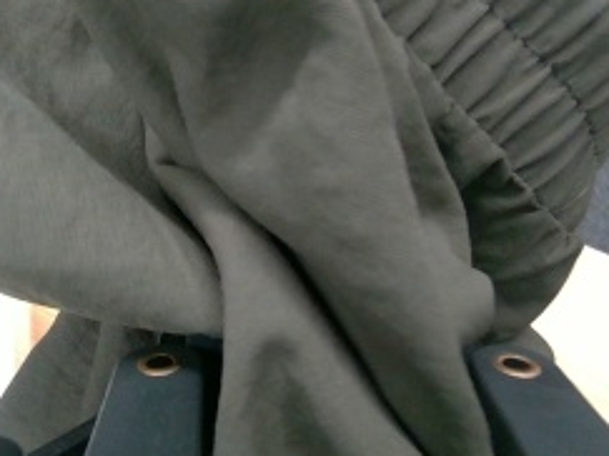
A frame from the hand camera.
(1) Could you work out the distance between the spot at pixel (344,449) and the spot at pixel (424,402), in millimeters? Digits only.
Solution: 12
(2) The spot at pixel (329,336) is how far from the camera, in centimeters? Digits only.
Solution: 7
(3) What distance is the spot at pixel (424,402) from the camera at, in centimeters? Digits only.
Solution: 7
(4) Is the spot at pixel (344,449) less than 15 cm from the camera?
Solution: yes
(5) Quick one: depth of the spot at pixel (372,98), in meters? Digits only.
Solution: 0.07
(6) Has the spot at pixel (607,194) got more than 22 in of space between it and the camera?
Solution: yes
